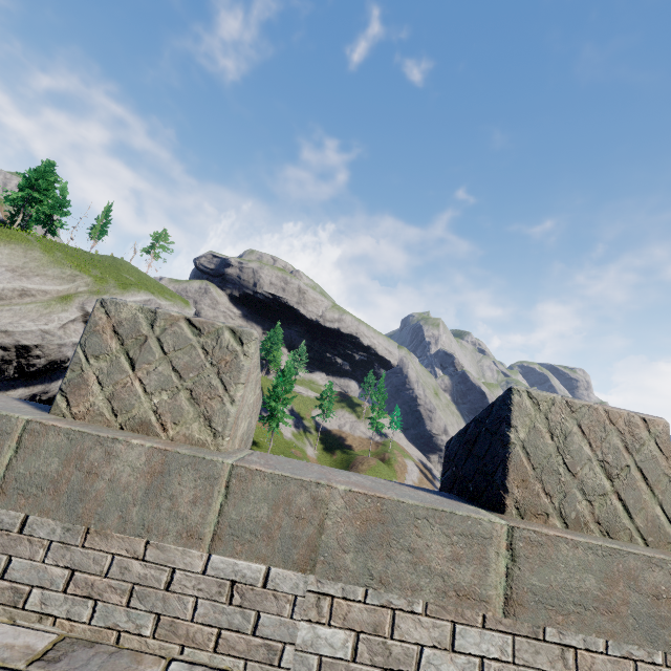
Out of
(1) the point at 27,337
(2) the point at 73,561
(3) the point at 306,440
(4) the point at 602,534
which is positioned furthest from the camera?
(3) the point at 306,440

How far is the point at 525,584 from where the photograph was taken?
2109mm

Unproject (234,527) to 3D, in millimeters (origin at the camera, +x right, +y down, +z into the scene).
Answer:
(-631, 1200, 2092)

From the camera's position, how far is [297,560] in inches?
81.6

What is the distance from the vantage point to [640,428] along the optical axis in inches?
106

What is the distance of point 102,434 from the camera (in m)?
2.18

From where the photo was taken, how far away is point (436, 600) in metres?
2.05

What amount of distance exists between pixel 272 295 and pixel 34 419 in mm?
75231

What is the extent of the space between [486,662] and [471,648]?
4.5 inches

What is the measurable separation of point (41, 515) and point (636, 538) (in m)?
4.07

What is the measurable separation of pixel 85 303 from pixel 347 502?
3969cm

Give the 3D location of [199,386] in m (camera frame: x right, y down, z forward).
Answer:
(-1.07, 0.40, 2.64)

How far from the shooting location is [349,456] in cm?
6462

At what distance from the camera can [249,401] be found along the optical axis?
3.03 metres

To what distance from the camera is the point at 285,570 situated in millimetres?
2047

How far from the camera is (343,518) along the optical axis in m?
2.13

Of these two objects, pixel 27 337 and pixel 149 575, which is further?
pixel 27 337

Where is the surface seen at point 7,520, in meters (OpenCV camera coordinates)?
(-1.99, 1.13, 2.04)

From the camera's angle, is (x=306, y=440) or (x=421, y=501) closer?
(x=421, y=501)

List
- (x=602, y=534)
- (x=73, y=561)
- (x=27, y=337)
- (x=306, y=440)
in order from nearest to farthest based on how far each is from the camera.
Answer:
(x=73, y=561) → (x=602, y=534) → (x=27, y=337) → (x=306, y=440)

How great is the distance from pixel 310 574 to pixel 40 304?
1543 inches

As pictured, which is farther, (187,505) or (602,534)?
(602,534)

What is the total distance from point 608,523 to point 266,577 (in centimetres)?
250
